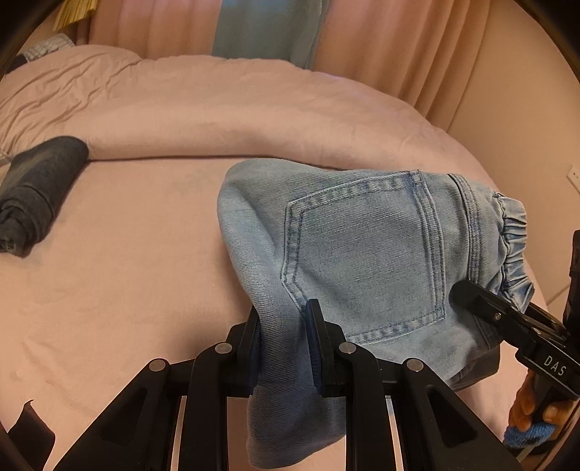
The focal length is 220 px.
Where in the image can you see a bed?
(127, 290)

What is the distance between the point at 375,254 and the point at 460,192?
0.089 metres

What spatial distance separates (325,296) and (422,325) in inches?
3.36

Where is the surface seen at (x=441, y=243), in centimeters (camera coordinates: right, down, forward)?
(11.2, -0.4, 13.9)

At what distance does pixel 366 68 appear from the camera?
2.612 ft

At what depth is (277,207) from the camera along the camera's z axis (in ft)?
0.482

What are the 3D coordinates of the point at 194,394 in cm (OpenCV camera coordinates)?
(-2.8, 4.4, 5.4)

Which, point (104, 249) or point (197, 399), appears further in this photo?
point (104, 249)

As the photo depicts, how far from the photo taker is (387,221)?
141mm

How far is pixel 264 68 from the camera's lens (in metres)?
0.614

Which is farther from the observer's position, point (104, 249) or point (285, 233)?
point (104, 249)

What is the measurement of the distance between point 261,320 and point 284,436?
70 millimetres

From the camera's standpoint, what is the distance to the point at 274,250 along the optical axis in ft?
0.495

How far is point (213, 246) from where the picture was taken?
0.232 m

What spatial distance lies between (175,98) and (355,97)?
56.2 cm

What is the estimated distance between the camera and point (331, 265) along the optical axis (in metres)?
0.150

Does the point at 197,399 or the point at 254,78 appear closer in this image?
the point at 197,399

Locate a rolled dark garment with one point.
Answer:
(36,196)

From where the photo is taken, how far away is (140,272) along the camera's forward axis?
190mm
